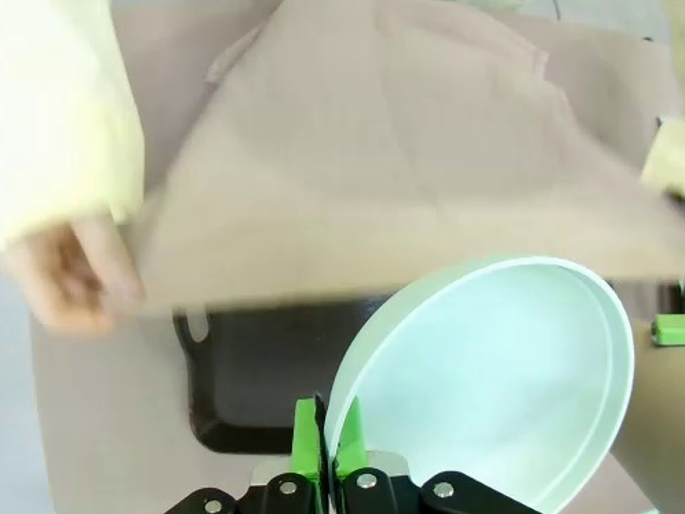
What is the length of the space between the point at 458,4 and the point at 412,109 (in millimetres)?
135

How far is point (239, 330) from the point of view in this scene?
0.446 meters

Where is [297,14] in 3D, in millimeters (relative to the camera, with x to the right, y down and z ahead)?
(-43, -239, 453)

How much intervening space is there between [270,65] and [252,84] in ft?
0.086

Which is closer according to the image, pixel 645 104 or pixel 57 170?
pixel 57 170

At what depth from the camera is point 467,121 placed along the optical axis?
0.473 meters

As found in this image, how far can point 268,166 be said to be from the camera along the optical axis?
16.54 inches

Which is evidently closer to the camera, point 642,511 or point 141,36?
point 141,36

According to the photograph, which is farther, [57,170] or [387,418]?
[57,170]

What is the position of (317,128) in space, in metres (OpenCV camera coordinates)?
(-0.022, -0.118, 0.449)

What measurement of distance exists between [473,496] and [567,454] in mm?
98

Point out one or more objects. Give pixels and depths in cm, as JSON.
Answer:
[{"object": "tray", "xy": [251, 372], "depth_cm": 44.7}, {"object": "bowl", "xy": [492, 372], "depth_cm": 17.7}, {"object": "mat", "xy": [411, 168], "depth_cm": 45.0}]

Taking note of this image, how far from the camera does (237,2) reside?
446 millimetres

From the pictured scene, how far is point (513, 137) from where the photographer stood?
1.571 feet

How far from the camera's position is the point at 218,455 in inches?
17.57

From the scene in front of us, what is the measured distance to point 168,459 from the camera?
44.0cm

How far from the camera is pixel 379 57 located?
463 mm

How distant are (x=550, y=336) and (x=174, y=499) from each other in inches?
16.59
